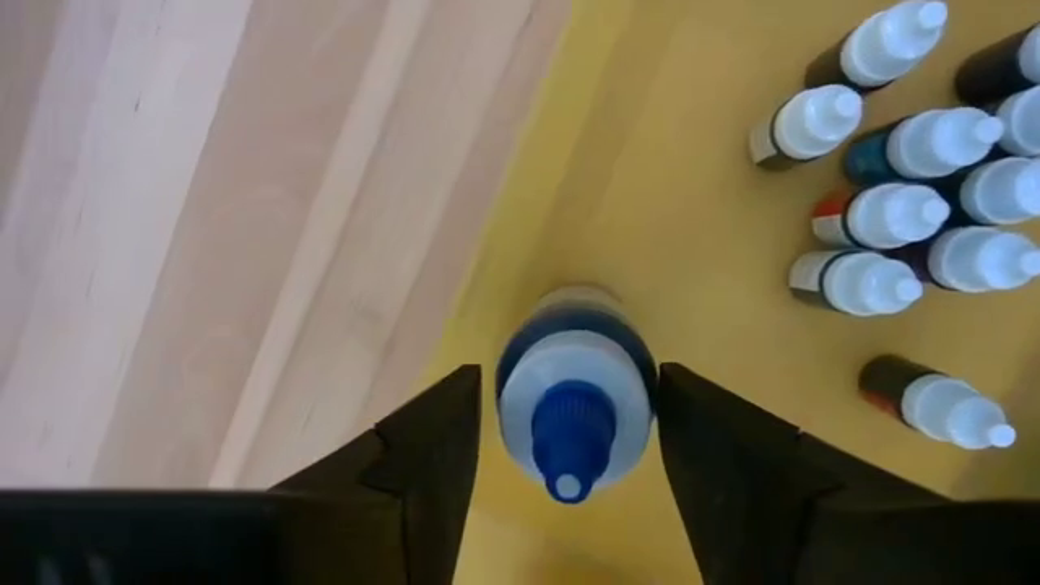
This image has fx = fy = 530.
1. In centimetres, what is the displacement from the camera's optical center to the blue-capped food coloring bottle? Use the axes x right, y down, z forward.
(0.8, 1.6, 8.3)
